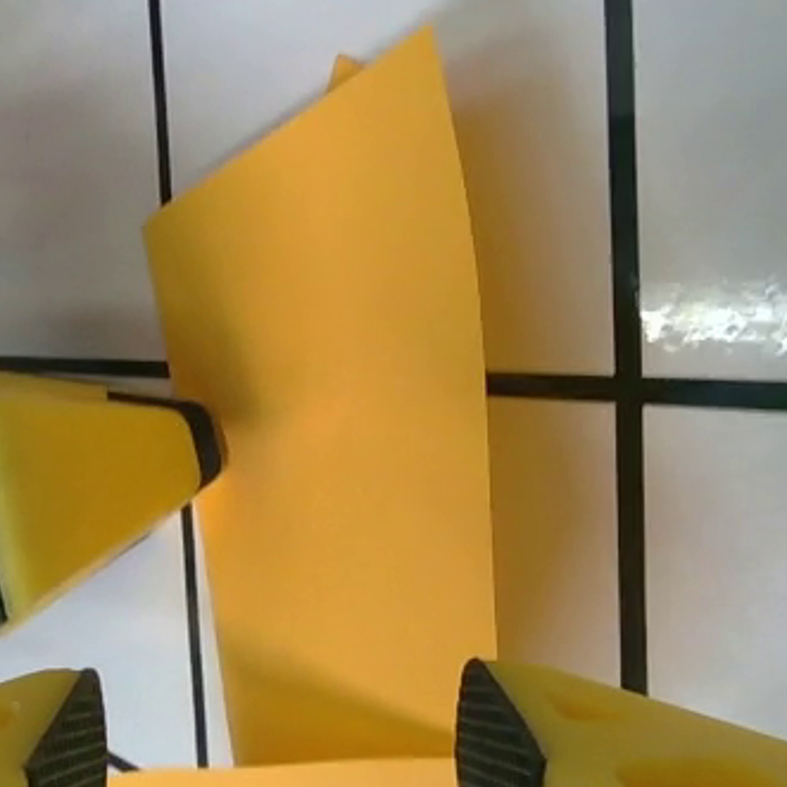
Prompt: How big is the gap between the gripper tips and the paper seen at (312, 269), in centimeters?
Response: 8.5

